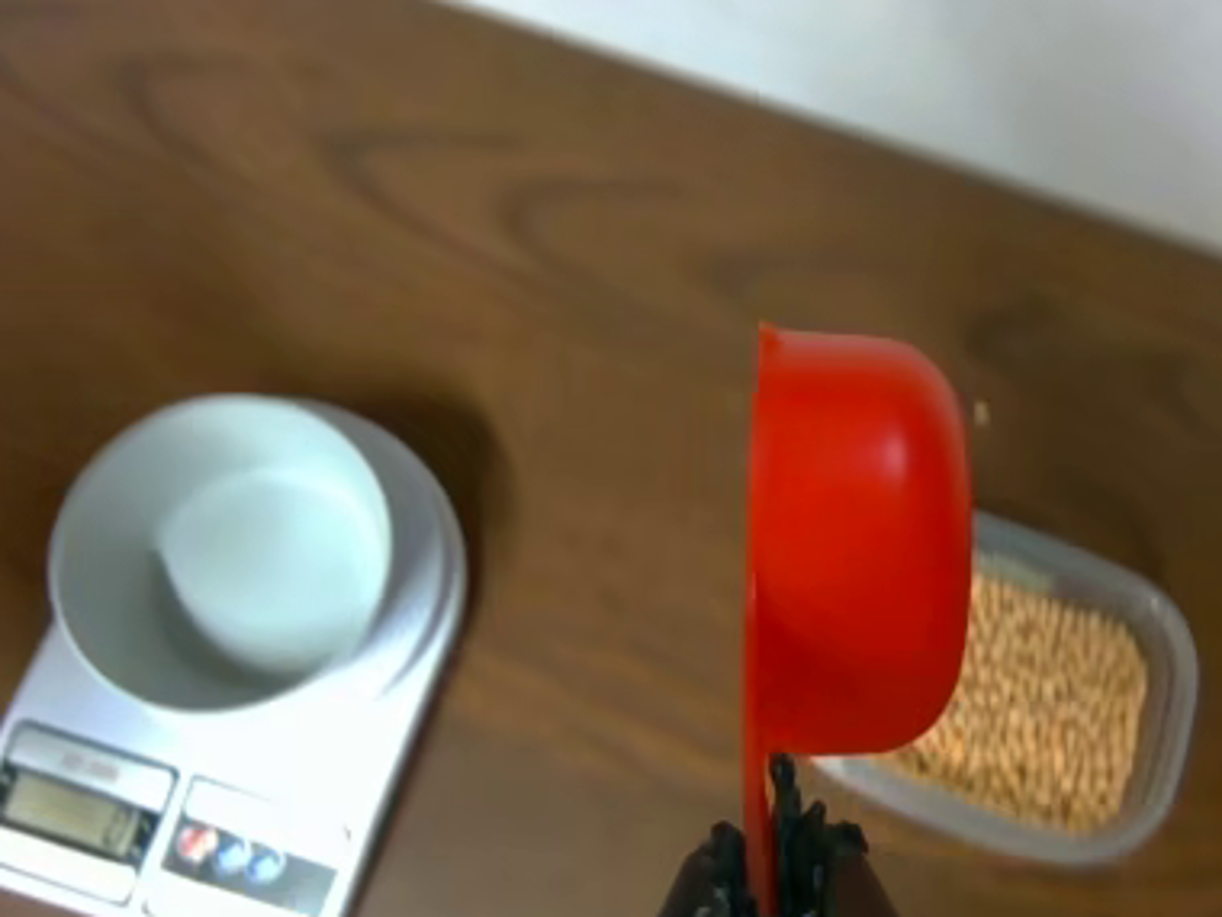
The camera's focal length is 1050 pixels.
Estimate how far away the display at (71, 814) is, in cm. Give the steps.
True span ≈ 5.3 cm
Edge pixels: (10, 793), (134, 836)
Span in pixels = √((134 - 10)² + (836 - 793)²) = 131 px
Depth = focal length × true span / span in pixels = 1050 × 5.3 / 131 = 42.5 cm
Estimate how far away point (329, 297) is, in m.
0.498
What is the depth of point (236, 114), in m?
0.518
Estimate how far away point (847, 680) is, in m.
0.106
